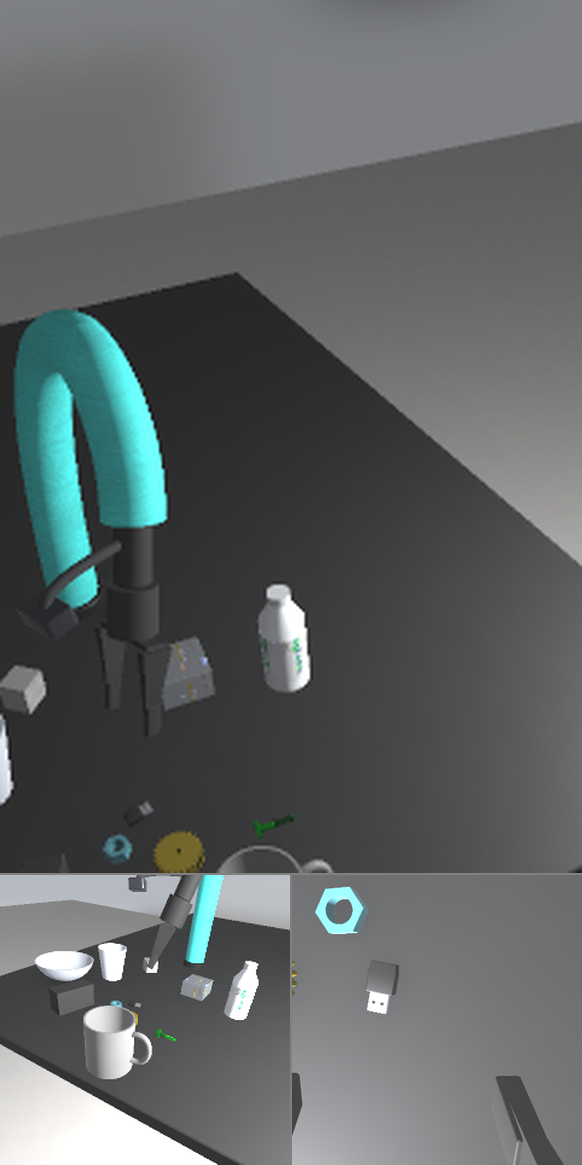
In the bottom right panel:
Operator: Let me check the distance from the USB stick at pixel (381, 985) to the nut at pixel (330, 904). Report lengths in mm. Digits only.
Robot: 58
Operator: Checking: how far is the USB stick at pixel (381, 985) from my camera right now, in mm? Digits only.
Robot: 261
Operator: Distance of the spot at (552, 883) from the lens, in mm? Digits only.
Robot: 255
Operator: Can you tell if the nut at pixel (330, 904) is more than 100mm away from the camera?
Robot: Yes
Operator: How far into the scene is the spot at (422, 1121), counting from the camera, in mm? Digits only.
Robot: 281
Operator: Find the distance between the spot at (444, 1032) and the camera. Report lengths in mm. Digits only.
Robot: 272
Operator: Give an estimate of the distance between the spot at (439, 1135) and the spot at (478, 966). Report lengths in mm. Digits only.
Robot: 109
